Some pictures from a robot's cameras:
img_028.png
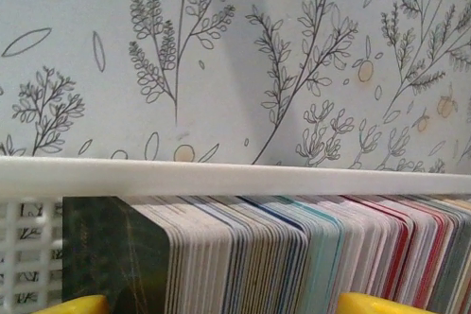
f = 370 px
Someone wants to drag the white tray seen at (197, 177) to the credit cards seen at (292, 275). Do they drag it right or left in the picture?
right

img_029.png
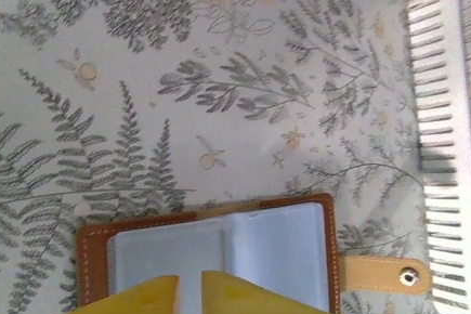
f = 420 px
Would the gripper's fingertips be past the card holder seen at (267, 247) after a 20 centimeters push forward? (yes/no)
yes

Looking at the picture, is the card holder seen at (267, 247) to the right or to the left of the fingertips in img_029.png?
right

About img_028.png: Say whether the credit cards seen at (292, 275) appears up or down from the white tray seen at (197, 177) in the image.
down

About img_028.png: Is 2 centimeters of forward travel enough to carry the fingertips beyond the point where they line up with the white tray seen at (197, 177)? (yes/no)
yes

